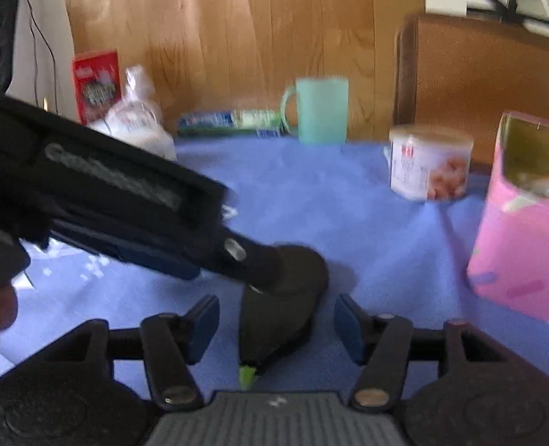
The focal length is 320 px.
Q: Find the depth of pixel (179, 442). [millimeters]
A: 43mm
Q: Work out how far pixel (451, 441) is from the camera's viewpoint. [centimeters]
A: 4.0cm
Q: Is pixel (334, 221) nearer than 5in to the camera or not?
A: nope
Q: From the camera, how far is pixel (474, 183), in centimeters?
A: 30.5cm
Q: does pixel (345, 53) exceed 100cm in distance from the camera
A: nope
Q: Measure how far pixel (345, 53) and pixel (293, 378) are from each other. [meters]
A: 0.529m
